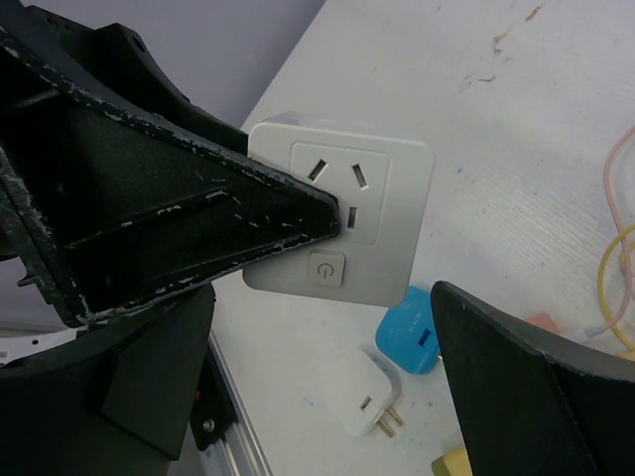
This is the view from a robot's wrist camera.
**Question:** Against the yellow plug seen at (454, 461), is the power button seen at (324, 272) nearer to or farther from the camera? Reply closer or farther.
**Answer:** closer

**Question:** From where the camera sits, is the yellow plug seen at (454, 461) closer or farther than the socket seen at (378, 176)?
**Answer:** farther

**Question:** Someone wants to drag the yellow plug seen at (454, 461) to the power button seen at (324, 272). Do they drag it right or left in the picture?
**Answer:** left

**Question:** Direction in the image for moving the socket seen at (378, 176) to the power button seen at (324, 272)? Answer up or down.
**Answer:** down

